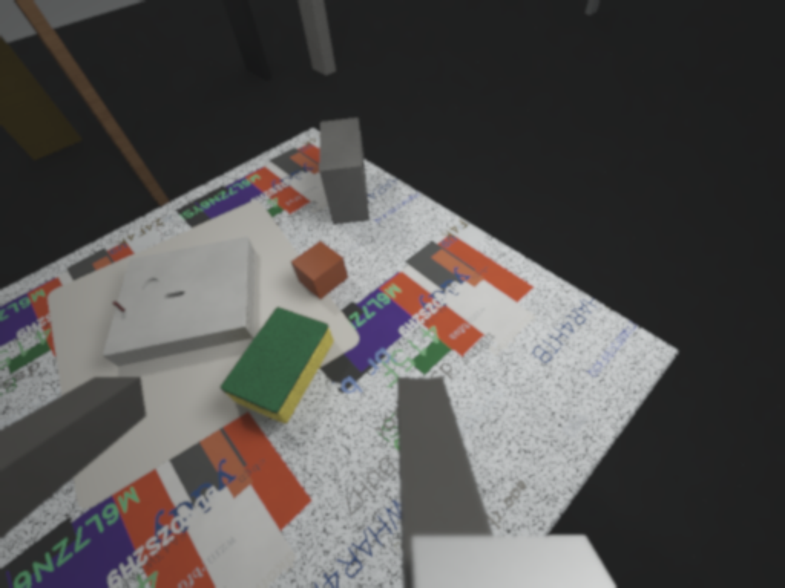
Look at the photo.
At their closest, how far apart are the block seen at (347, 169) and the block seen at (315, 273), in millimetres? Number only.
60
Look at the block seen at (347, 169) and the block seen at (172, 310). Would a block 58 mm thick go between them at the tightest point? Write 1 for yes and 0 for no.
1
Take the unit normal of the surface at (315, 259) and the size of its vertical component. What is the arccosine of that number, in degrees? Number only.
0
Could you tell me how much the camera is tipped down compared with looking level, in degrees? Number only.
53
